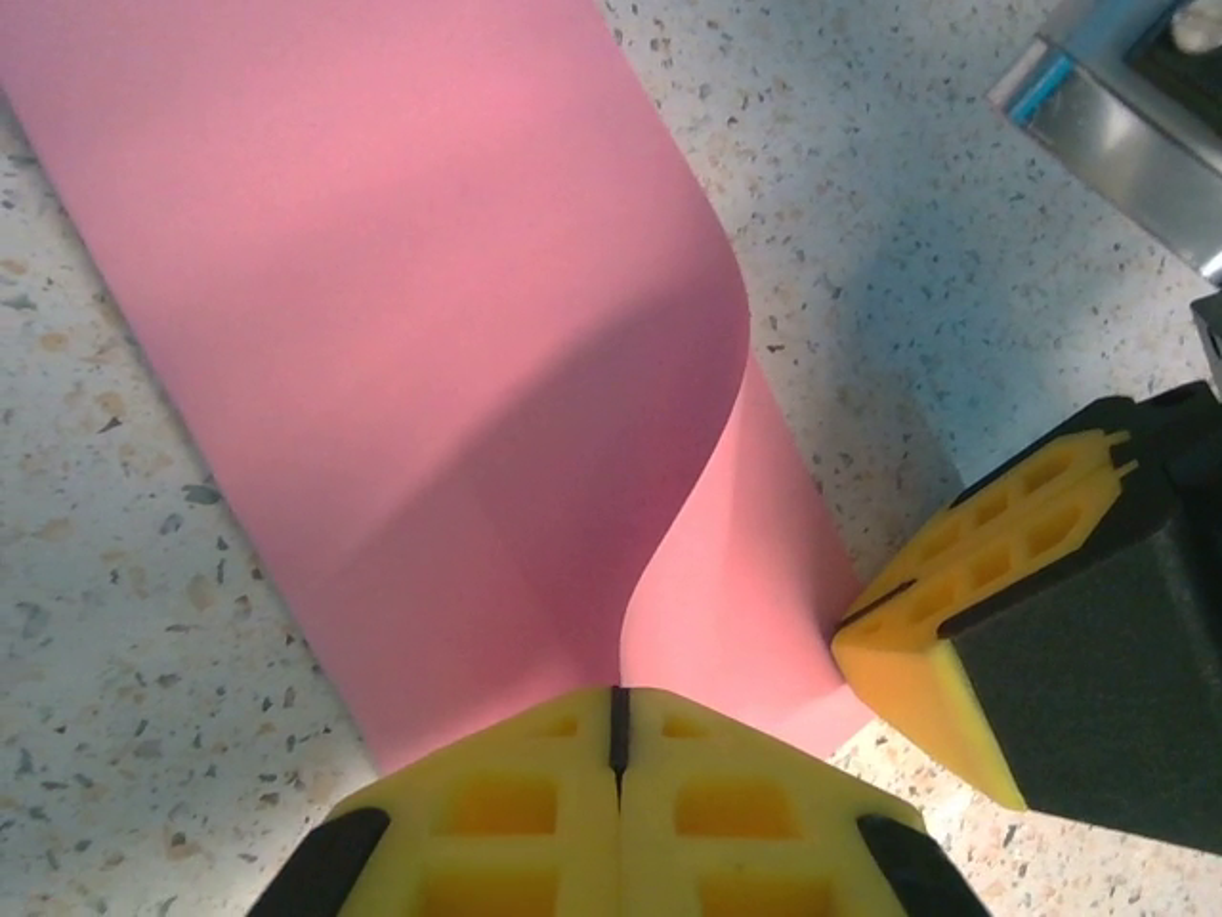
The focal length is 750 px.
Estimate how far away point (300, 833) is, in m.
0.115
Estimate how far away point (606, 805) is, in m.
0.064
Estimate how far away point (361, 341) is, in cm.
12.4
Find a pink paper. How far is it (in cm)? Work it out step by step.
Position in the image: (405, 239)
Edges: (219, 480), (711, 212)
Size in the image = sqrt((711 - 219)^2 + (480 - 212)^2) = 560 px
Physical size ≈ 10.3 cm
Depth = focal length * physical size / size in the image = 750 * 10.3 / 560 = 13.8 cm
